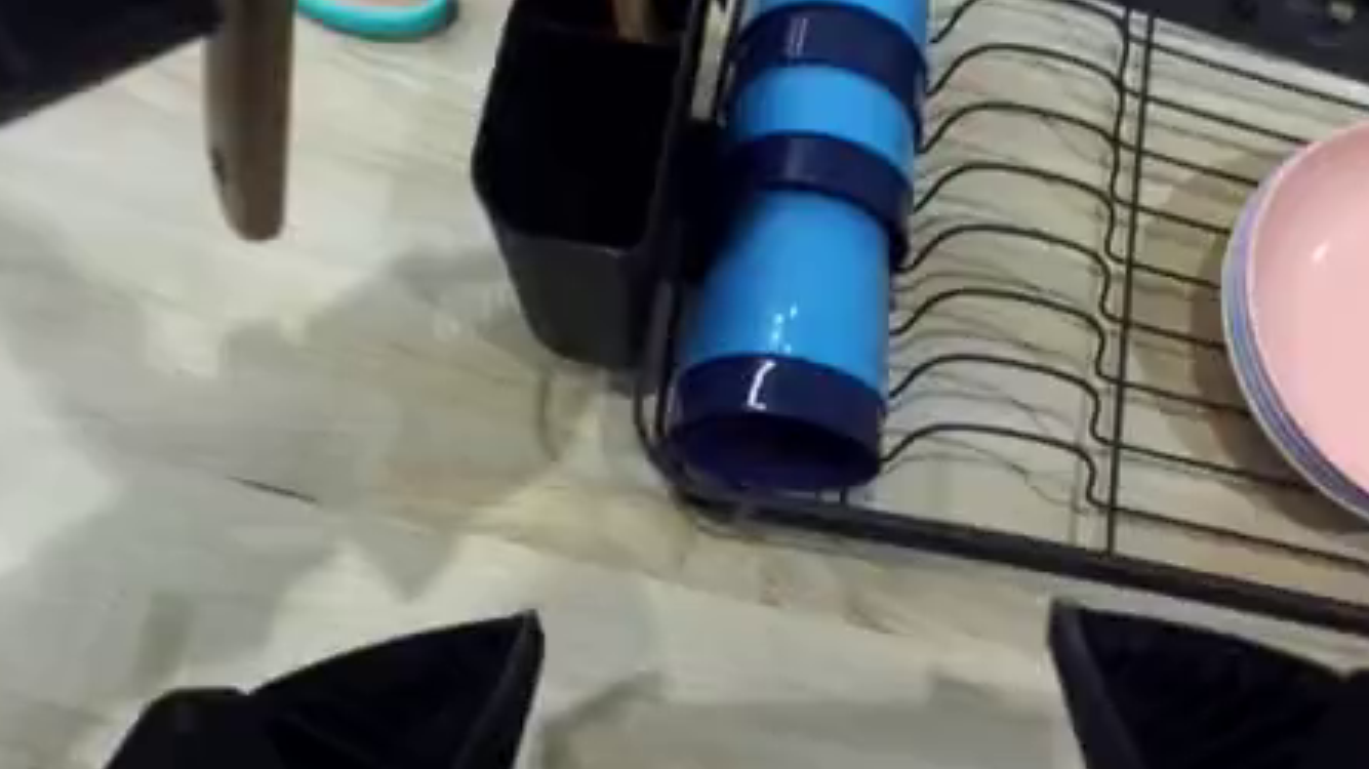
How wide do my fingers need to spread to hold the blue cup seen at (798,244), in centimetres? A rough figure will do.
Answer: 7
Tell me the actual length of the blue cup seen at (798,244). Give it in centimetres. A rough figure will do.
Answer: 10
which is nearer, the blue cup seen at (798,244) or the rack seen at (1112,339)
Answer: blue cup
